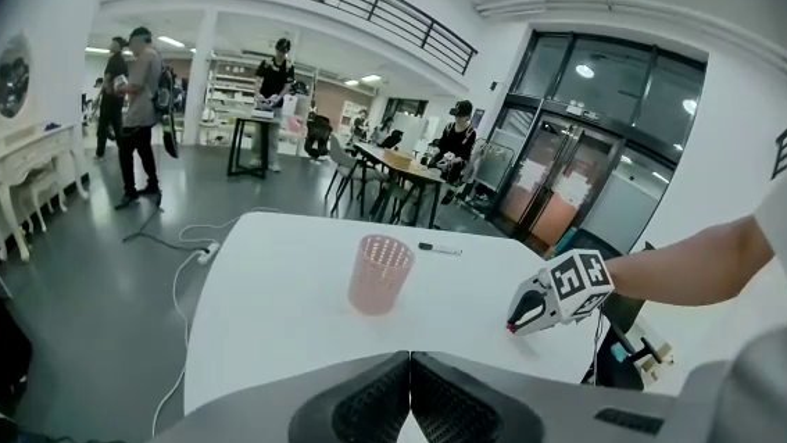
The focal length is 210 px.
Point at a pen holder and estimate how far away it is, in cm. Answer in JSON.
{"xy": [381, 274], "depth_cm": 29.3}
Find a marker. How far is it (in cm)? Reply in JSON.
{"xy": [442, 250], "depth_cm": 62.0}
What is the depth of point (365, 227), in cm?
57.5
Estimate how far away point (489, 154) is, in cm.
412.4
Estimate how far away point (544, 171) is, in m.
3.405
